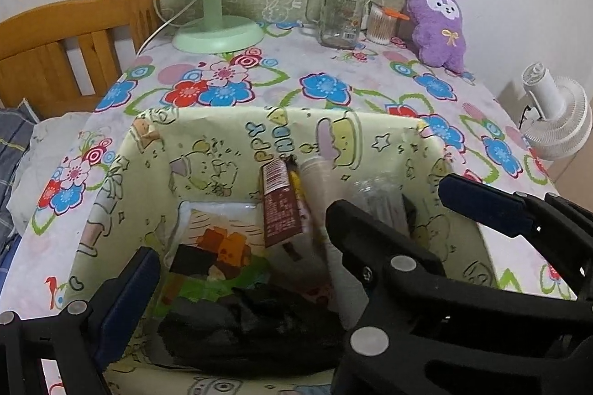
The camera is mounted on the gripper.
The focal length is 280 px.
**Question:** Is the arm less likely to bump nearby things while moving the snack pack than while moving the purple plush rabbit?
A) yes
B) no
**Answer:** A

**Question:** Which way should a wrist camera swing, right or left, to re-center its view from the purple plush rabbit to the snack pack?
A) left
B) right
**Answer:** A

**Question:** When the purple plush rabbit is dragged toward the photo's centre, which side of it leads, right or left?
A) right
B) left
**Answer:** B

**Question:** A puck slides from the wooden bed headboard at (x=46, y=55) horizontally toward the right border of the image. Will it go over the image's central vertical line?
A) no
B) yes
**Answer:** B

**Question:** A snug case is made for the snack pack and another for the purple plush rabbit. Which case should the gripper reach for to store the purple plush rabbit, the smaller box or the bigger box?
A) the bigger box
B) the smaller box
**Answer:** A

